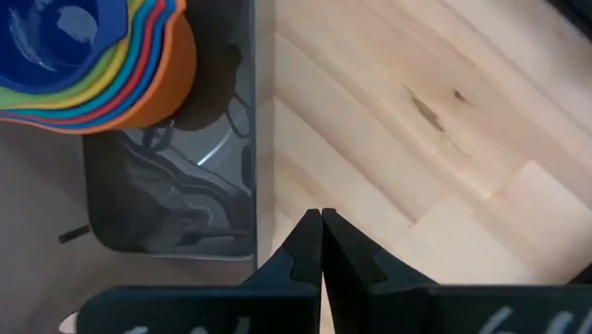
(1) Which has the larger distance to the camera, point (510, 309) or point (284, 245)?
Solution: point (284, 245)
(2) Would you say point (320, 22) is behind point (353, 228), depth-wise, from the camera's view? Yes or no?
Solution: yes
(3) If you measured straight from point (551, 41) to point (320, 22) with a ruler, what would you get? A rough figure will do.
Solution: approximately 128mm
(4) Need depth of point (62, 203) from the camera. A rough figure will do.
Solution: approximately 204mm
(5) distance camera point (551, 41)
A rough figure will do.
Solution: approximately 168mm
